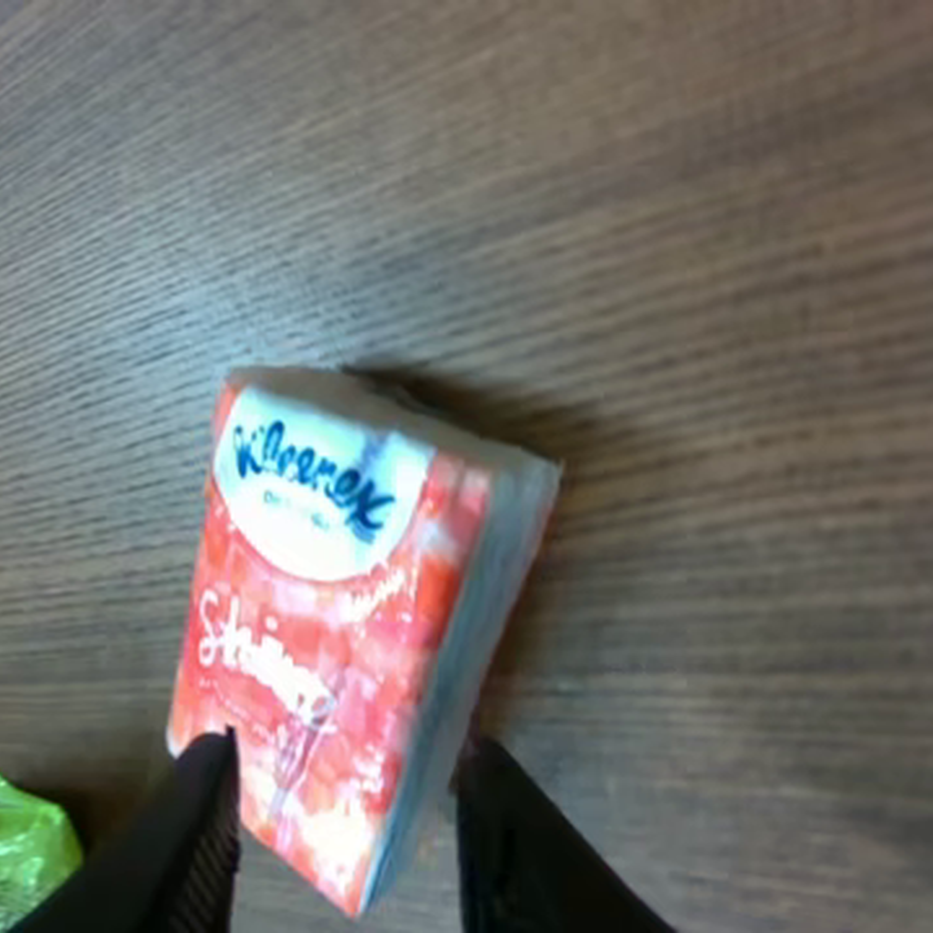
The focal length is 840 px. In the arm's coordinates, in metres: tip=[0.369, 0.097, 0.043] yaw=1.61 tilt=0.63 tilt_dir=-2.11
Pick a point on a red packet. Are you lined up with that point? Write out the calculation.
Red packet: at (374, 509)
Going straight down, the gripper lands at: (440, 703)
Error right in the image ≈ -0.009 m
Error up in the image ≈ 0.026 m
Image right, in the arm's axes = (cos(yaw), sin(yaw)) = (cos(1.61), sin(1.61)) = (-0.039, 0.999)
Image up, in the arm's axes = (-sin(yaw), cos(yaw)) = (-0.999, -0.039)
Move = error right × image right + error up × image up = -0.009 × (-0.039, 0.999) + 0.026 × (-0.999, -0.039) = (-0.026, -0.010) m
Target = tip + move = (0.369, 0.097) + (-0.026, -0.010) = (0.343, 0.087) m
Length of the move = √((-0.026)² + (-0.010)²) = 0.028 m
Lined up (within 0.02 m)? 0.028 ≥ 0.02, so no
